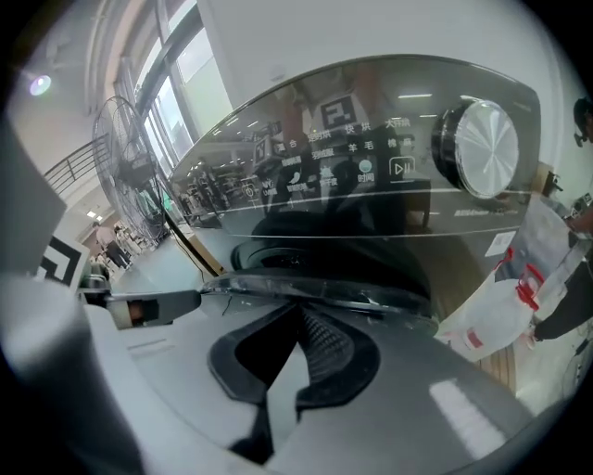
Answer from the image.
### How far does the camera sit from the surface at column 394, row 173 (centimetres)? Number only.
8.0

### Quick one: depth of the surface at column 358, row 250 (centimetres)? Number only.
13.5

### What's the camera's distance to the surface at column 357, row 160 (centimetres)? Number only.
8.4

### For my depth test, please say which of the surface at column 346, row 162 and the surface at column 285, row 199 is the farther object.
surface at column 285, row 199

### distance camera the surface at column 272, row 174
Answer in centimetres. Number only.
11.5

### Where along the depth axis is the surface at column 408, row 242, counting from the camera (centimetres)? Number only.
10.7

